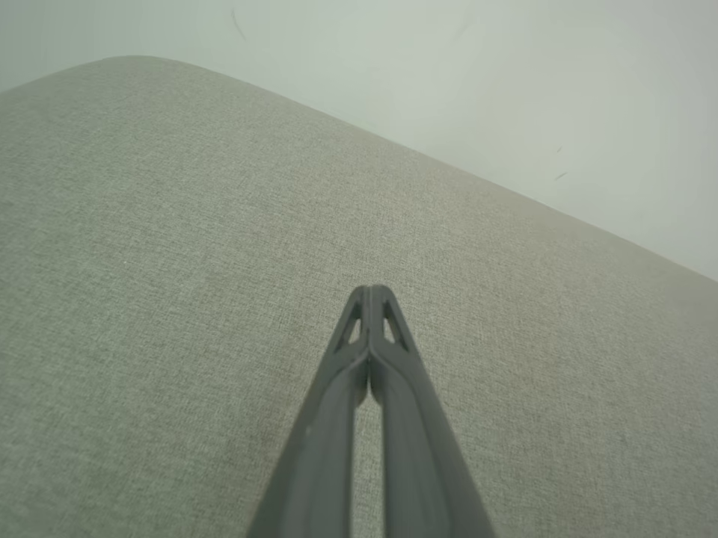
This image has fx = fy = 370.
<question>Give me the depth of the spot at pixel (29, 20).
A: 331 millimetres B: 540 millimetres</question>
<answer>B</answer>
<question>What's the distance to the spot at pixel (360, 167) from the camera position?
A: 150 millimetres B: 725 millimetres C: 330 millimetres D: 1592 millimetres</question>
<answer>C</answer>
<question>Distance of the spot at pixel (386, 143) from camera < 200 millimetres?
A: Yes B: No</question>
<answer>B</answer>
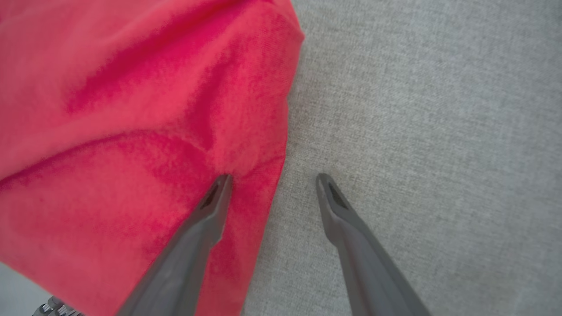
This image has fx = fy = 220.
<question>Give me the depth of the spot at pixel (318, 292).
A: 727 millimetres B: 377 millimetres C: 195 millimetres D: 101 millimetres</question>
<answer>D</answer>
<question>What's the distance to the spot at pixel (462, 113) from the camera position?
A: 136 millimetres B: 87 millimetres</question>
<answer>B</answer>
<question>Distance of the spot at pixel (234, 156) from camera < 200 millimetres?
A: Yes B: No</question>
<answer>A</answer>
